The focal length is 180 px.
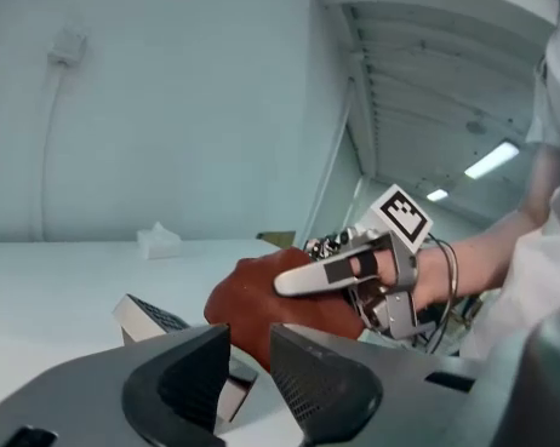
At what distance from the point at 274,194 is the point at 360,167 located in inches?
153.38

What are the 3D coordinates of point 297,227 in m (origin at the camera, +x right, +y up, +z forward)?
(0.164, -0.033, 1.716)

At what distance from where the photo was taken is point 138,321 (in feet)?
0.396

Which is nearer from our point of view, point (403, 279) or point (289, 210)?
point (403, 279)

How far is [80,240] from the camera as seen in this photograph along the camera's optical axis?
12.87 inches

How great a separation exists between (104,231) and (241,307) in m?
0.531

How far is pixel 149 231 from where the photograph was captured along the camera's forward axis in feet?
1.316

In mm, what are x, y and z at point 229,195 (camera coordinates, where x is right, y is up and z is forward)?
(-229, 132, 821)

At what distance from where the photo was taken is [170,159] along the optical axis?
20.37 inches

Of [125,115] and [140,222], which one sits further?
[140,222]

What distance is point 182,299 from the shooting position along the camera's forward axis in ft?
0.984

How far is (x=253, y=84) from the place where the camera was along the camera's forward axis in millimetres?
700

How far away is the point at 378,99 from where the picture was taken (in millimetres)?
2109

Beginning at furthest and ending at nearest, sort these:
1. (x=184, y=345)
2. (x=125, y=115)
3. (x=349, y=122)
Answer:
(x=349, y=122) → (x=125, y=115) → (x=184, y=345)

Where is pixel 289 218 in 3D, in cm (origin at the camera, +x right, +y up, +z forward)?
(7.4, 3.9, 148.2)

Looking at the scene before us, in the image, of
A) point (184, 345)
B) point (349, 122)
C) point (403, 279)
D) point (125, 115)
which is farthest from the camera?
point (349, 122)

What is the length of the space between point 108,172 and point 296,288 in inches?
21.98

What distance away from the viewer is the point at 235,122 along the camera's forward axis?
70.1cm

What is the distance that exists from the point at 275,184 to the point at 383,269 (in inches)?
39.78

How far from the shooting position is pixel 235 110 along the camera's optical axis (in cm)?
67.7

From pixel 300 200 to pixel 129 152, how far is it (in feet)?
4.247

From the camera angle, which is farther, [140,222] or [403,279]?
[140,222]

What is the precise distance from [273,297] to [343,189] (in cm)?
350.7
